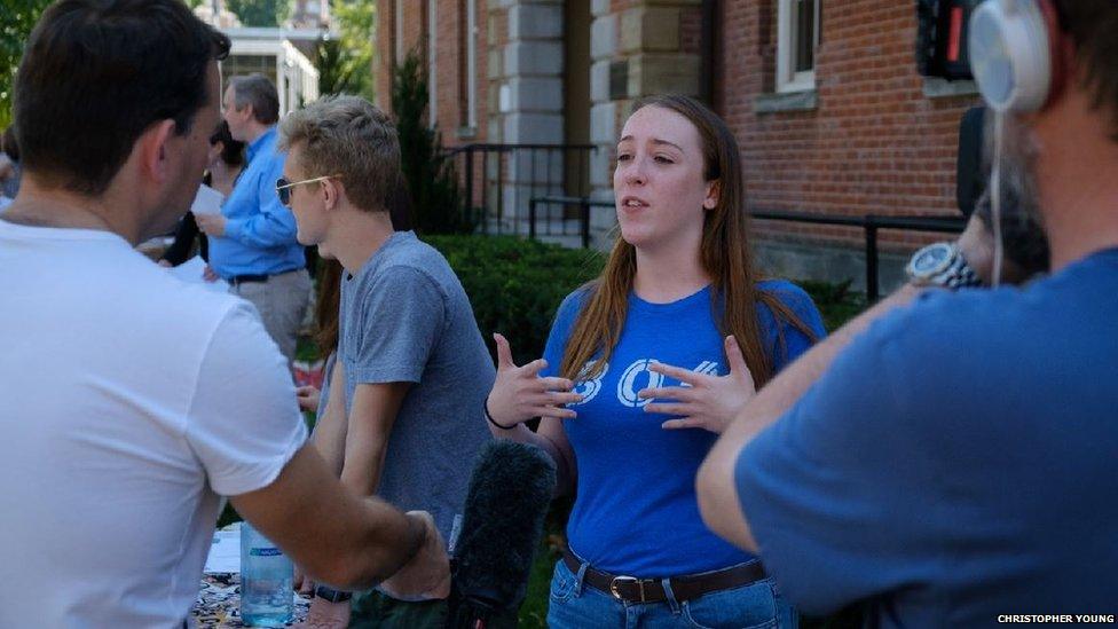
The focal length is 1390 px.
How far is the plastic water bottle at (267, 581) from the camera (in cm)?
315.2
